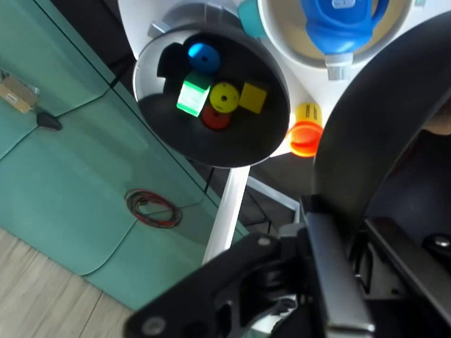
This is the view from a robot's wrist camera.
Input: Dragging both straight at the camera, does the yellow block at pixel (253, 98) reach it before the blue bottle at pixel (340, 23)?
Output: no
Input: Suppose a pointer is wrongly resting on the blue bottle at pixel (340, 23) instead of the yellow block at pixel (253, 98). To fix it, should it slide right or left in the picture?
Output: left
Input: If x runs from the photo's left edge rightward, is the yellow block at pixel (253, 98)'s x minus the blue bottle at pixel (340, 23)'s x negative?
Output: yes
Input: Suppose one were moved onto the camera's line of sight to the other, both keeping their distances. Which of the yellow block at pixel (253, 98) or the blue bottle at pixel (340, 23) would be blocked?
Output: the yellow block
